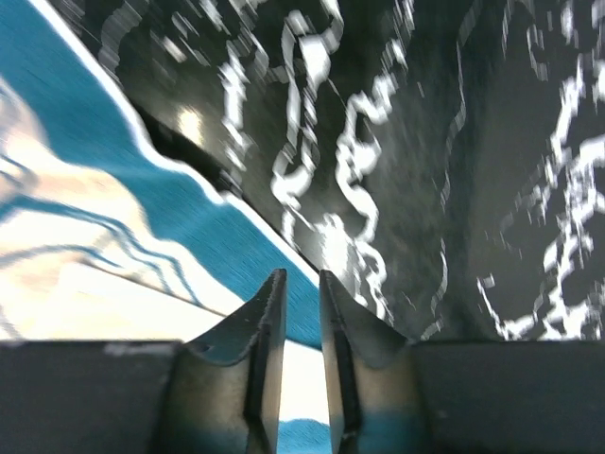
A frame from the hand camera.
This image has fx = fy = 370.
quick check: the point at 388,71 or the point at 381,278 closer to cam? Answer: point at 388,71
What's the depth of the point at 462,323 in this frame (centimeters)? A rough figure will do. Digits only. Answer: 26
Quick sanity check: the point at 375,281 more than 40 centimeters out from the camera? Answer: No.
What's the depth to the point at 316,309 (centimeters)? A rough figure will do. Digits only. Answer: 26
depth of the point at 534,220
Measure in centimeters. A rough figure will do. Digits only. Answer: 23
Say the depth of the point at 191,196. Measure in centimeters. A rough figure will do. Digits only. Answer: 23
